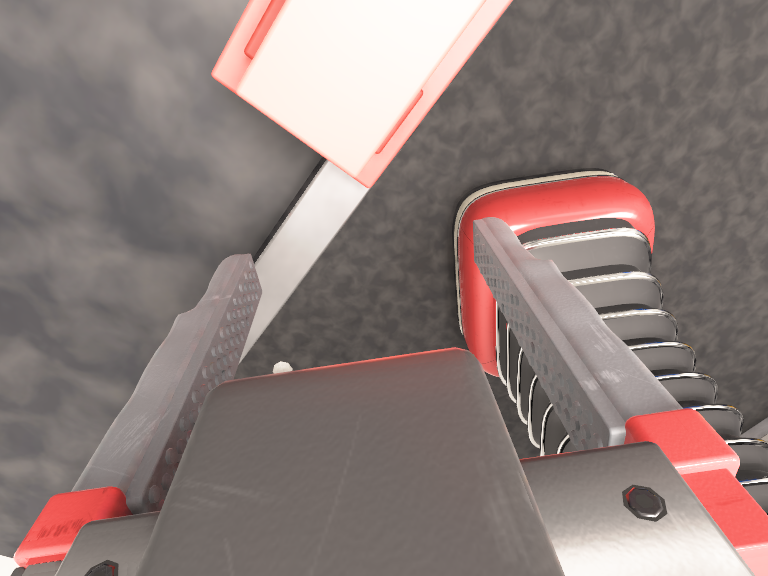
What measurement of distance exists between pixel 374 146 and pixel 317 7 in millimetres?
50

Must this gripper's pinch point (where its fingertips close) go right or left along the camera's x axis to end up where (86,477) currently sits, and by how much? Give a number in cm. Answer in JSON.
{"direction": "left", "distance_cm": 4.7}

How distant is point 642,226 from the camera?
1.016m

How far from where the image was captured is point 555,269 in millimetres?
125

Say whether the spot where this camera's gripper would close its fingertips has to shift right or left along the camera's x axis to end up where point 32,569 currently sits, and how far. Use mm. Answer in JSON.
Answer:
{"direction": "left", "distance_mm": 45}

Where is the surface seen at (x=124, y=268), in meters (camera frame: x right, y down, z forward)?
(-0.173, -0.013, 0.301)

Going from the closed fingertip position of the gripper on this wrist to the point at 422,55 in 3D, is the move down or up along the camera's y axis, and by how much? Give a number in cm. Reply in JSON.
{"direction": "up", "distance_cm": 7.2}

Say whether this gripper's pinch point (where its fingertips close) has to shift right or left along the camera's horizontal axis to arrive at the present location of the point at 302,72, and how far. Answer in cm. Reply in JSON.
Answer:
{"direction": "left", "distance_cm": 2.2}

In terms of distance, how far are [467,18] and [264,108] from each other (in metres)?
0.079

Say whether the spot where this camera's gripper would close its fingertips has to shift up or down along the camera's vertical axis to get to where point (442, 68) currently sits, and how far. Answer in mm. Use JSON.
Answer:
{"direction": "up", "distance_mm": 92}

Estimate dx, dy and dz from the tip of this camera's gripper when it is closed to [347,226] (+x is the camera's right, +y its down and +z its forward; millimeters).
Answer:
(-92, -155, 1055)

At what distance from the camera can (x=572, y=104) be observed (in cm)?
110.5

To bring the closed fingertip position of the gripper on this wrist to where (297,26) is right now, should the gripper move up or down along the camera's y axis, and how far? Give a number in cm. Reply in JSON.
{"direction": "up", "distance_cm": 7.9}

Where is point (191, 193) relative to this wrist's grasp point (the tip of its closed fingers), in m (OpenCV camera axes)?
(-0.112, -0.047, 0.111)

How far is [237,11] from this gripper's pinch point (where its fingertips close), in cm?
16.2

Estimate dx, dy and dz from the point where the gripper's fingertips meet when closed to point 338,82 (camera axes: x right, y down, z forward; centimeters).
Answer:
(-1.0, -6.4, -0.3)

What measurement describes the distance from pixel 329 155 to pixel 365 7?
5.2 centimetres

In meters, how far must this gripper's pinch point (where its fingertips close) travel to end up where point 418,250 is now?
1.114

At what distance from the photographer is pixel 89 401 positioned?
1.163ft

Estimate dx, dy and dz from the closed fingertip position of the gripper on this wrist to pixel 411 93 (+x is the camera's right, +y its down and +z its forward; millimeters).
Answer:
(17, -61, 1)
